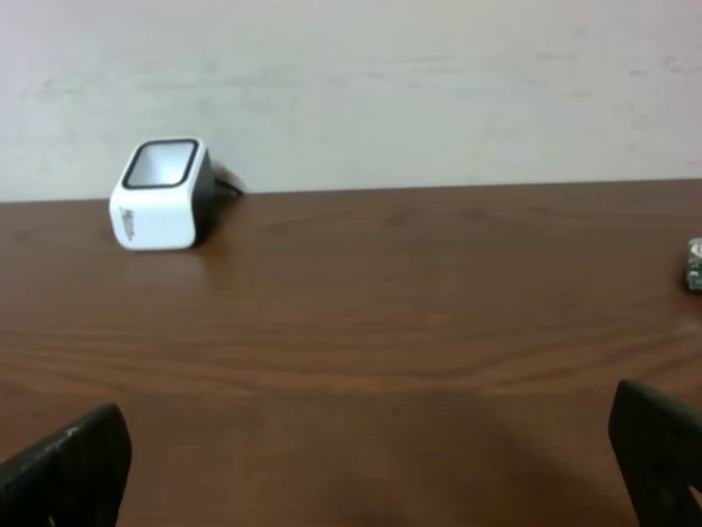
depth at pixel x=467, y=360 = 13.4 inches.
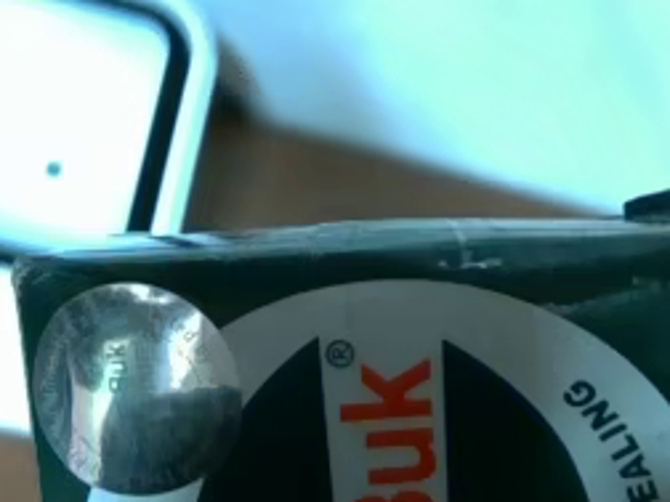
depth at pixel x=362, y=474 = 2.7 inches.
